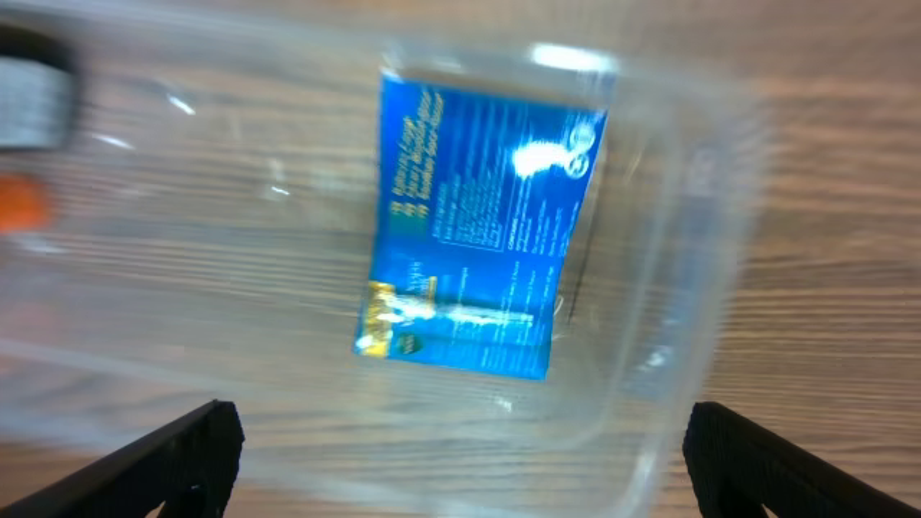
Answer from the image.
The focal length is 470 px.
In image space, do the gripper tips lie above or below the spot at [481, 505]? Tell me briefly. In the picture, the gripper tips are above the spot at [481, 505].
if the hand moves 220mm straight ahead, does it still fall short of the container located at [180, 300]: No
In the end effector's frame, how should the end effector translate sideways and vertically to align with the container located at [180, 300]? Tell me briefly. Move the gripper 145mm left and 50mm down.
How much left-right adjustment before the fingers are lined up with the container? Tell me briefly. Estimate: 145mm left.
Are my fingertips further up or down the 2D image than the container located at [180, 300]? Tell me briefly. In the 2D image, the fingertips appear further down.
